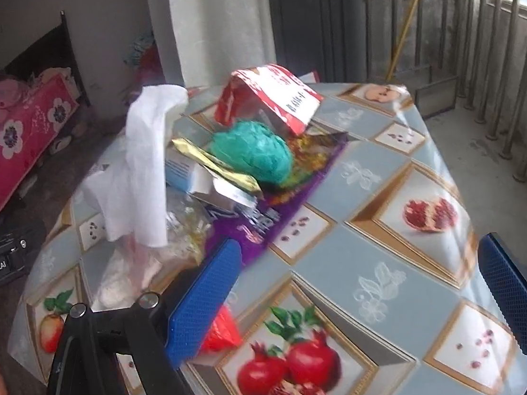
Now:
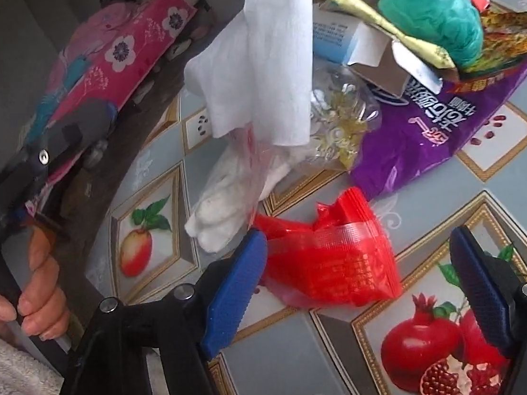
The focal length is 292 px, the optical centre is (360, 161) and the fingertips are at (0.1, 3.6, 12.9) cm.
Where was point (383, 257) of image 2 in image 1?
[226, 321]
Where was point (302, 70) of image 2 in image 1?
[160, 201]
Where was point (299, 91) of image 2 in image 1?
[159, 213]
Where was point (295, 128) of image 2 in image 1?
[158, 237]
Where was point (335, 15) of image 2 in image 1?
[182, 157]
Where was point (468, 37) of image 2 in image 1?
[274, 164]
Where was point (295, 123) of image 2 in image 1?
[158, 234]
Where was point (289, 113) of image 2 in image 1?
[154, 227]
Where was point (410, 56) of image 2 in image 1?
[228, 185]
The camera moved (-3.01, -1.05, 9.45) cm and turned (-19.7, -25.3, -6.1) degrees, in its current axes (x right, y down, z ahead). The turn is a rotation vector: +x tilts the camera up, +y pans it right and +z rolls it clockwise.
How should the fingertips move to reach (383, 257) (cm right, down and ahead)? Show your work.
Same point in image 1: (226, 321)
Lens distortion: too large to triangulate
Estimated depth: about 14.3 cm
Right of the camera: about 1.2 cm
Down from the camera: about 4.9 cm
From the fingertips = (right, down, depth) - fingertips = (1.2, 4.9, 14.3) - (0.1, 3.6, 12.9) = (1.1, 1.3, 1.4) cm
Between the fingers? maybe
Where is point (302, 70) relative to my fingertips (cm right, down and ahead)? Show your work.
Same point in image 1: (160, 201)
Lens distortion: too large to triangulate
Estimated depth: about 13.6 cm
Right of the camera: about -2.9 cm
Down from the camera: about -4.4 cm
From the fingertips = (right, down, depth) - fingertips = (-2.9, -4.4, 13.6) - (0.1, 3.6, 12.9) = (-3.0, -8.0, 0.7) cm
Between the fingers? no
